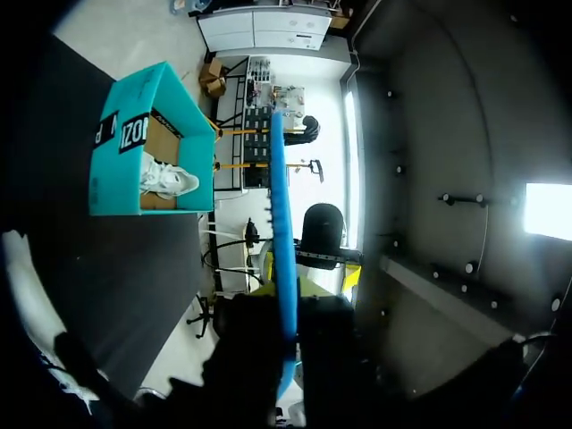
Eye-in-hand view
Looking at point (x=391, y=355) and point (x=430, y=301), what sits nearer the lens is point (x=430, y=301).
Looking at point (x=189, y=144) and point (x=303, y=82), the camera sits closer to point (x=189, y=144).
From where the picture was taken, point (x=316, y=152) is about 3.19 metres away.
